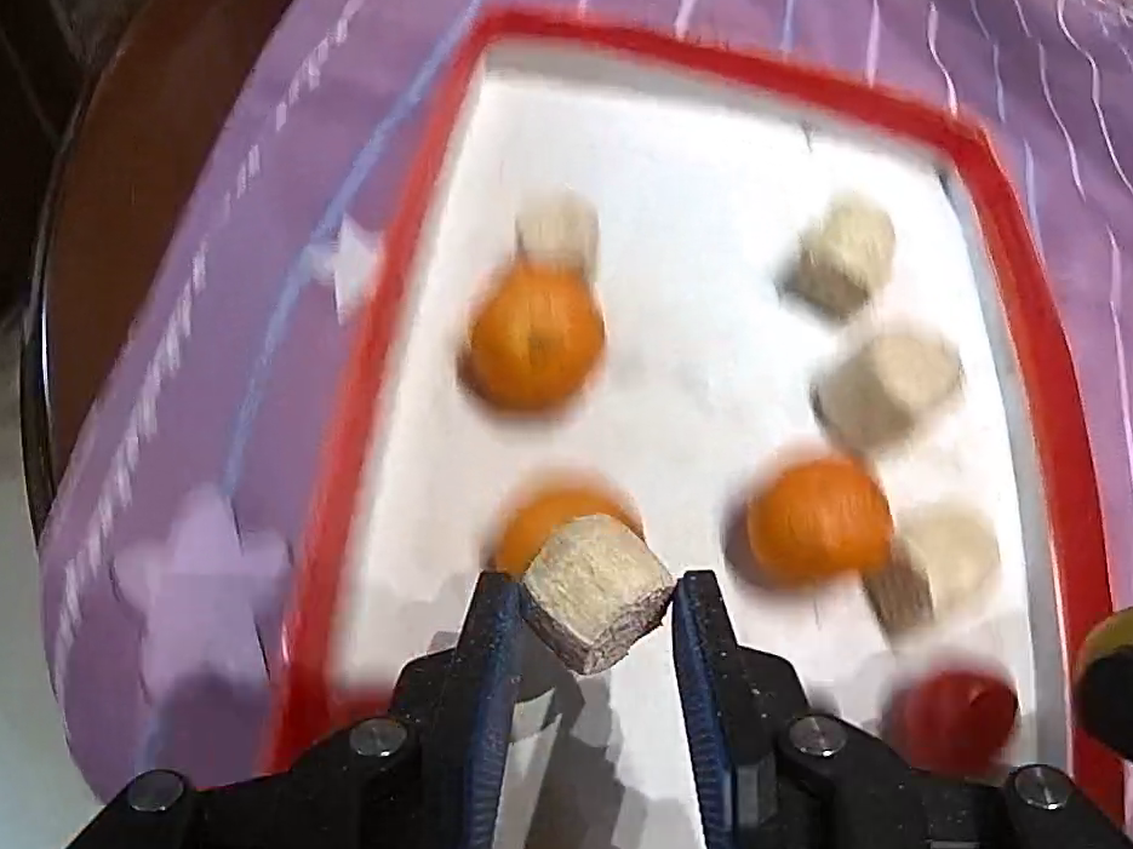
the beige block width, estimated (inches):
1
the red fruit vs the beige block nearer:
beige block
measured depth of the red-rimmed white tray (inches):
10
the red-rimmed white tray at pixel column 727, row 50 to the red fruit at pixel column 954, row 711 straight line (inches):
9
